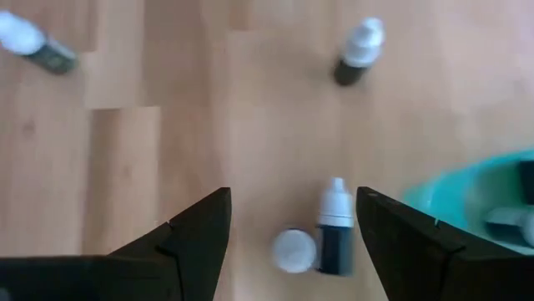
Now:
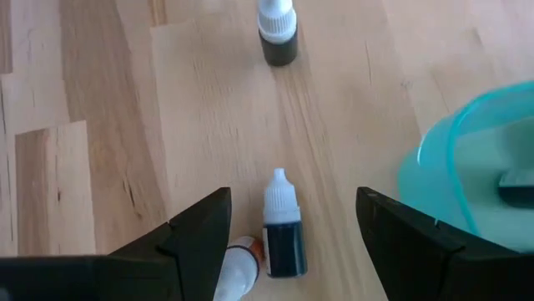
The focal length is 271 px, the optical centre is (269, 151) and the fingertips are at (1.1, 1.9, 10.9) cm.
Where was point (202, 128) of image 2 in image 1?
[268, 131]
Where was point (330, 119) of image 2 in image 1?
[385, 140]
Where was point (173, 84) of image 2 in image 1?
[246, 86]
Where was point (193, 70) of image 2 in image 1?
[266, 77]
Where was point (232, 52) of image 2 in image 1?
[303, 65]
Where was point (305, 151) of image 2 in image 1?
[359, 165]
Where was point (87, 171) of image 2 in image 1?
[155, 158]
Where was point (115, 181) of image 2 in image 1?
[180, 170]
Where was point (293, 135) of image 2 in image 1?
[350, 148]
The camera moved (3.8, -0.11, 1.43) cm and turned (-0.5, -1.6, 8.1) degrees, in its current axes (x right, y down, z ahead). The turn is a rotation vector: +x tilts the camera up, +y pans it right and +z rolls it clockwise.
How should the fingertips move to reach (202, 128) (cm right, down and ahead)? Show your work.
In image 1: (268, 131)
Lens distortion: small
Corrected for the turn = (268, 131) rotated by (0.5, 1.6, -8.1) degrees = (273, 128)
Parallax in x = 273 - 202 = 71 px
Pixels from centre = 273 - 269 = 4 px
Depth = (focal length * move right - pixels from centre * move ahead) / parallax = (271 * 3.8 - 4 * 1.43) / 71 = (1029.8 - 5.72) / 71 = 1024.08 / 71 = 14.4 cm
Right of the camera = (x - centre x) * depth / focal length = (202 - 269) * 14.4 / 271 = -3.6 cm
Down from the camera = (y - centre y) * depth / focal length = (128 - 151) * 14.4 / 271 = -1.2 cm
From the fingertips = (right, down, depth) - fingertips = (-3.6, -1.2, 14.4) - (1.1, 1.9, 10.9) = (-4.7, -3.1, 3.5) cm
Between the fingers? no
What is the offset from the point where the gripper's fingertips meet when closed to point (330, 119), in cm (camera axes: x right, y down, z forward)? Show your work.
In image 1: (385, 140)
Lens distortion: small
Corrected for the turn = (385, 140) rotated by (0.5, 1.6, -8.1) degrees = (391, 120)
Parallax in x = 391 - 330 = 61 px
Pixels from centre = 391 - 269 = 122 px
Depth = (focal length * move right - pixels from centre * move ahead) / parallax = (271 * 3.8 - 122 * 1.43) / 61 = (1029.8 - 174.46) / 61 = 855.34 / 61 = 14.0 cm
Right of the camera = (x - centre x) * depth / focal length = (330 - 269) * 14.0 / 271 = 3.2 cm
Down from the camera = (y - centre y) * depth / focal length = (119 - 151) * 14.0 / 271 = -1.7 cm
From the fingertips = (right, down, depth) - fingertips = (3.2, -1.7, 14.0) - (1.1, 1.9, 10.9) = (2.1, -3.6, 3.1) cm
Between the fingers? no
